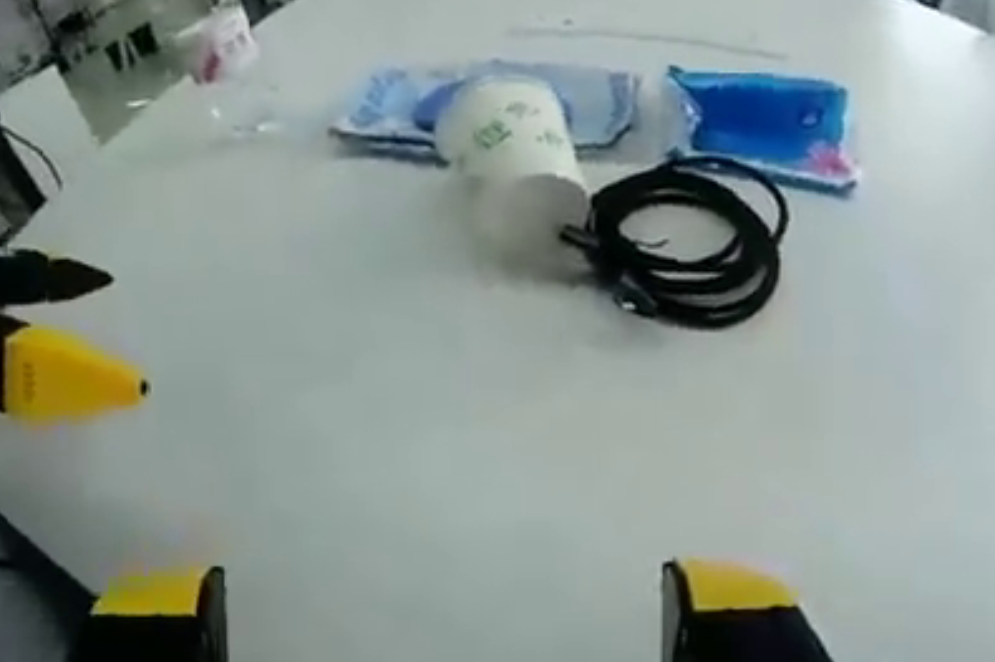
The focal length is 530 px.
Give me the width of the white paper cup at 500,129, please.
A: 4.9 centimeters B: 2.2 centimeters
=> A
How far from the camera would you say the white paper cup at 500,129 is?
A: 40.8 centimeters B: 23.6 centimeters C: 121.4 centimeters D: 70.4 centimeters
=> B
